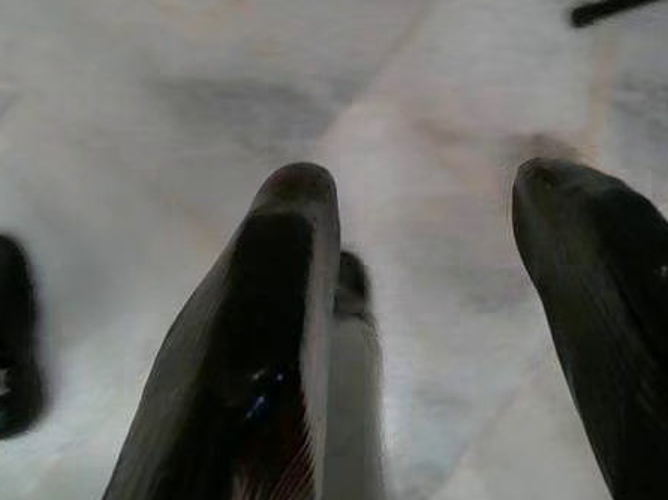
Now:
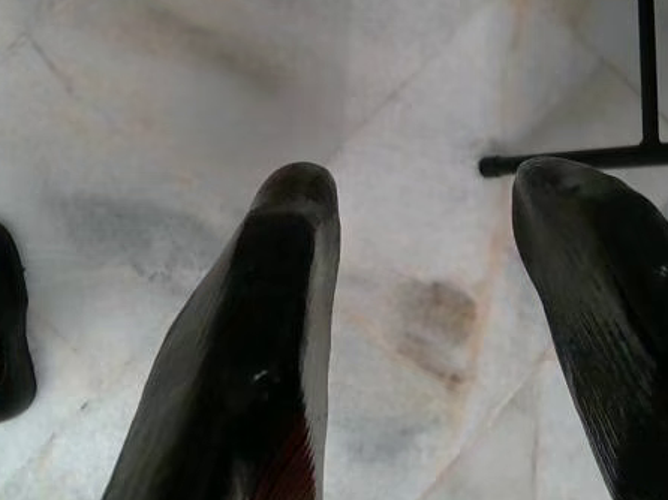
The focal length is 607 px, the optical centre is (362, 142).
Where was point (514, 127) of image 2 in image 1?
out of view
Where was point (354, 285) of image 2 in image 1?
[458, 142]
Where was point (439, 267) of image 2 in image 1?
[539, 121]
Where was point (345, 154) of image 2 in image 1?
[432, 18]
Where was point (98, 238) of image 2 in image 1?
[203, 117]
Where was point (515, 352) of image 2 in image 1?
hidden
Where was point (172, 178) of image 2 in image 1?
[268, 54]
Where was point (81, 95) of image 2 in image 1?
out of view
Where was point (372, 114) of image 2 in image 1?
out of view
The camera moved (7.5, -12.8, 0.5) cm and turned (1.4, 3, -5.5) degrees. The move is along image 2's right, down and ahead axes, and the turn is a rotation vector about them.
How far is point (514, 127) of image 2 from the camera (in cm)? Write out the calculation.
Same point in image 1: out of view, so can't triangulate
Depth ≈ 69.8 cm
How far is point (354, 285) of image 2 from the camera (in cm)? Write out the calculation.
Same point in image 1: (458, 142)
Lens distortion: small
Corrected for the turn = (458, 142) rotated by (-1.4, -3, 5.5) degrees = (425, 164)
Parallax in y = 164 - 285 = -121 px
Pixels from centre = 164 - 142 = 22 px
Depth = (focal length × move down - pixels from centre × move ahead) / parallax = (607 × (-12.8) - 22 × 0.5) / (-121) = (-7769.6 - 11) / (-121) = -7780.6 / (-121) = 64.3 cm
